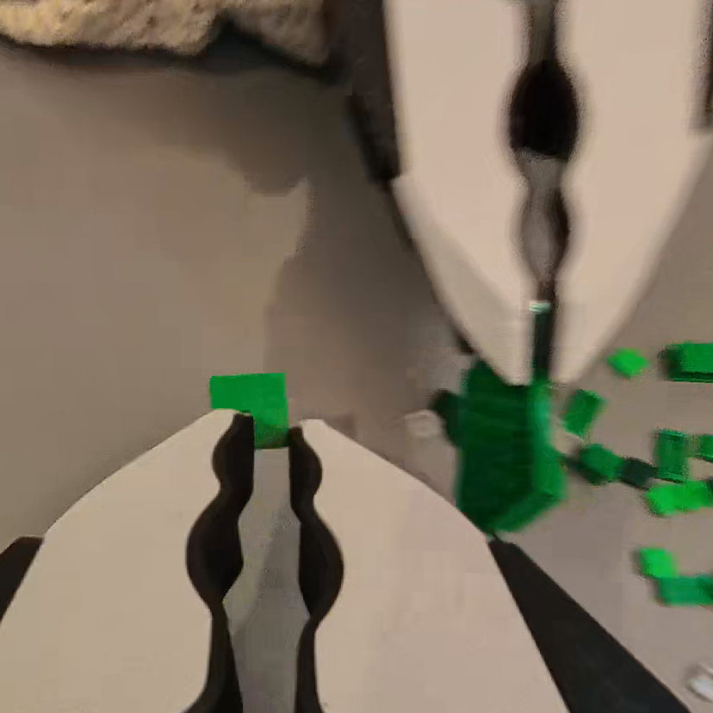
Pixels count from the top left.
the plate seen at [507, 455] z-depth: 6.3in
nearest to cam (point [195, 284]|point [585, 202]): point [585, 202]
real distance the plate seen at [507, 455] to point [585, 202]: 2.2in
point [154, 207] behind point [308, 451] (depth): 5.0in
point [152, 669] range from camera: 2.7in
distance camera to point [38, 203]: 9.2in
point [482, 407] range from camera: 6.8in
